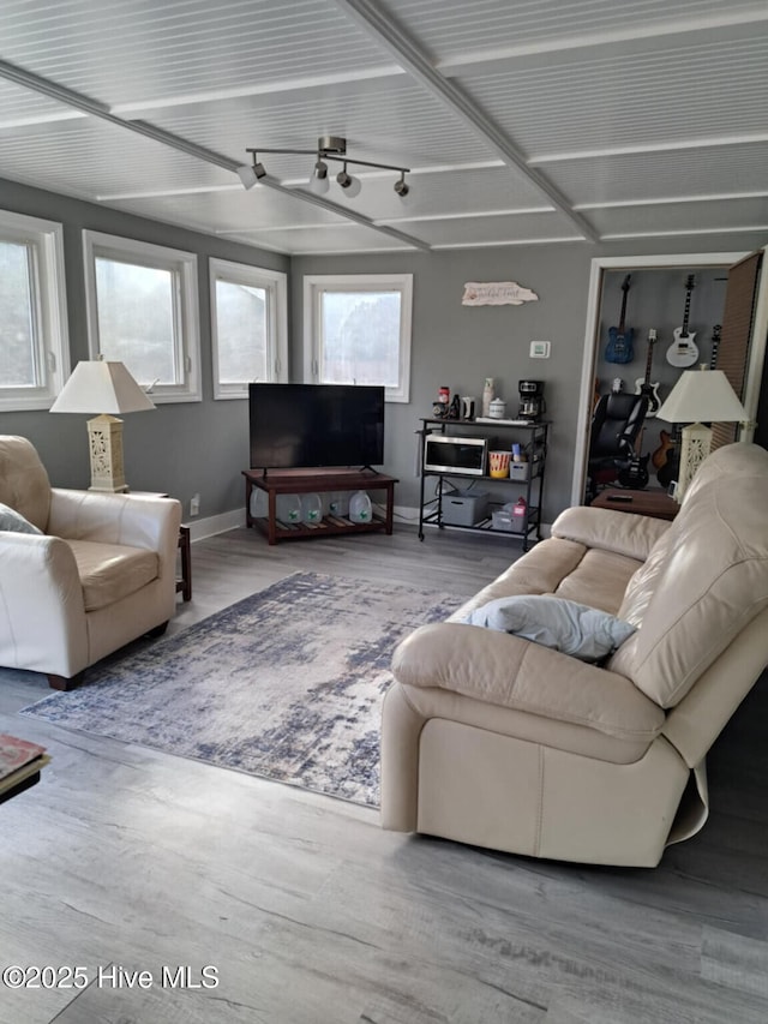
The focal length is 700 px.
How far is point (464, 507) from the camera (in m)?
5.637
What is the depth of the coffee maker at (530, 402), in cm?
542.6
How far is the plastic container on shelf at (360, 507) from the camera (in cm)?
584.0
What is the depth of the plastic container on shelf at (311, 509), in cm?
575.4
